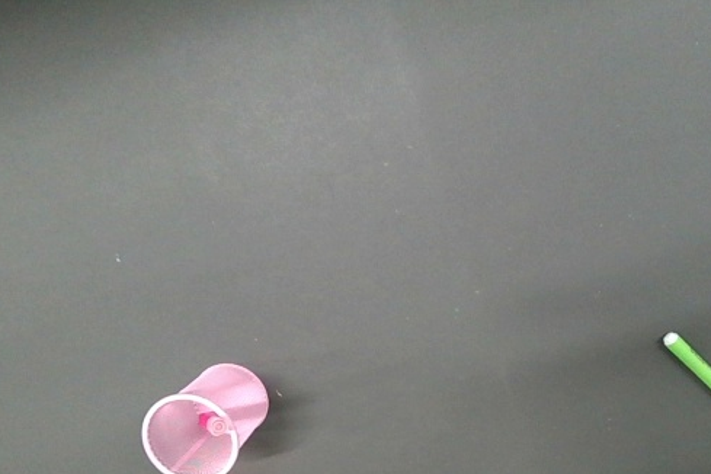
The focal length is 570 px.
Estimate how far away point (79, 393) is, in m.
0.613
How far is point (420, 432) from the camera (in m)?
0.601
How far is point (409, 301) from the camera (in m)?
0.565
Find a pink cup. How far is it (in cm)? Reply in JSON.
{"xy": [194, 431], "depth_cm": 56.4}
